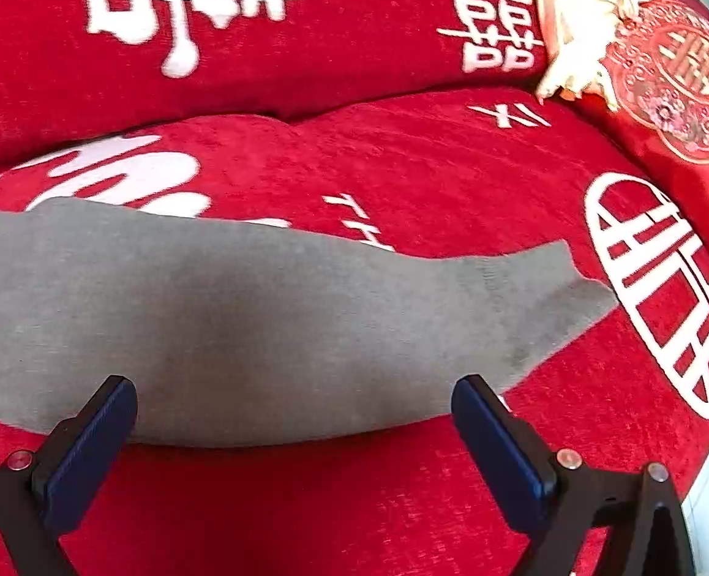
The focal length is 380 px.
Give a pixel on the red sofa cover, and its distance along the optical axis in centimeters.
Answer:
(364, 149), 33.0 centimeters

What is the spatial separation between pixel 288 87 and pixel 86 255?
0.24 m

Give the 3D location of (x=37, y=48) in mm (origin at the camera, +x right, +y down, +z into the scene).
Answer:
(-224, -179, 162)

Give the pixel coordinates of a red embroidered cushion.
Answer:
(695, 100)

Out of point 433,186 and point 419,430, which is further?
point 433,186

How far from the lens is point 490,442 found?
3.55 inches

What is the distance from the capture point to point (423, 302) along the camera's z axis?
8.83 inches

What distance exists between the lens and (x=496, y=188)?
30.1cm

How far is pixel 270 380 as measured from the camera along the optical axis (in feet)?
0.54

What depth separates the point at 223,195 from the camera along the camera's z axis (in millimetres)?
241

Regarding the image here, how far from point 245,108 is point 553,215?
0.29m

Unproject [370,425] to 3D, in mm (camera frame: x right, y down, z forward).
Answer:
(9, 62, 164)

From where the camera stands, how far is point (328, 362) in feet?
0.59

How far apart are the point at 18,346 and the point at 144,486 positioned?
0.318ft

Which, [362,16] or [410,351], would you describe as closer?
[410,351]

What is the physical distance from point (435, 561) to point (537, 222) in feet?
0.82

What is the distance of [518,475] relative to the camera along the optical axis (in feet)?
0.24

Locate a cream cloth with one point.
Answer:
(578,8)

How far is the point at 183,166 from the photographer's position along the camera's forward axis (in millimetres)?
254

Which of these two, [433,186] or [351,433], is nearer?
[351,433]
